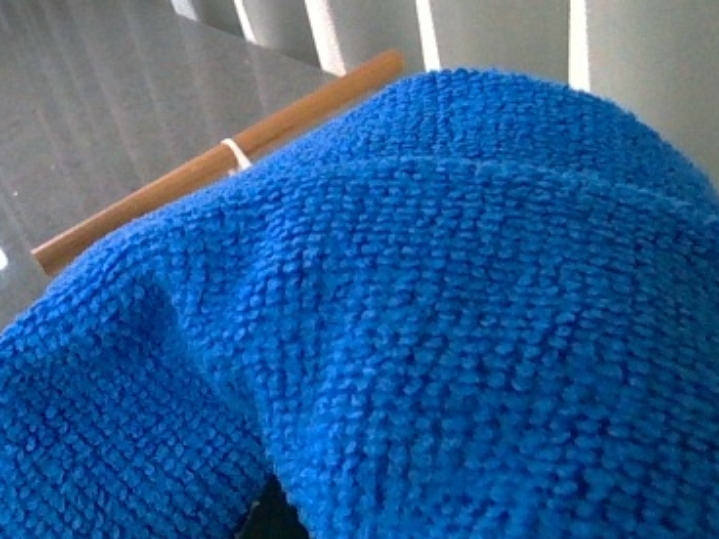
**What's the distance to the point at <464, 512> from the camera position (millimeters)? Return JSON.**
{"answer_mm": 62}

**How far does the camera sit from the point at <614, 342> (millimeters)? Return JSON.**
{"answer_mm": 67}

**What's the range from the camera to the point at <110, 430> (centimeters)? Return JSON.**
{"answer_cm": 8.4}

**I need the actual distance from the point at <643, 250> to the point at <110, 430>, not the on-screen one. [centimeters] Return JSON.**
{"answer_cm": 5.8}

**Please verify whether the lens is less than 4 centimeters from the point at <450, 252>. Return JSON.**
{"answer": false}

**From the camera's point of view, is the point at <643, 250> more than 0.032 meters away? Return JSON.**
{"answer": true}

